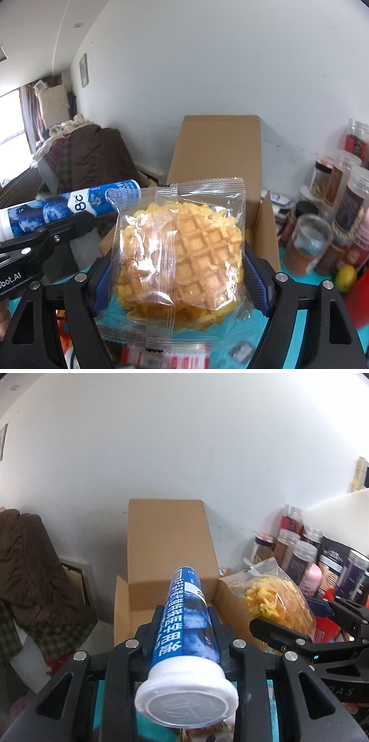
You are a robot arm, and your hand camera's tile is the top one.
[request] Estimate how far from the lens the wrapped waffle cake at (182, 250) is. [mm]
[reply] About 91 mm.
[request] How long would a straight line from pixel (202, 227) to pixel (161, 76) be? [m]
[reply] About 0.749 m.
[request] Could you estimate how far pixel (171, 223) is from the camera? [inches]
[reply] About 4.0 in.
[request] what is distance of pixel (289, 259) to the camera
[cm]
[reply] About 27.7 cm.
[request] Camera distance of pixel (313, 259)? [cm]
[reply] About 23.3 cm.
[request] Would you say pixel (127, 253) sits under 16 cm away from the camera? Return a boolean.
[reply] True
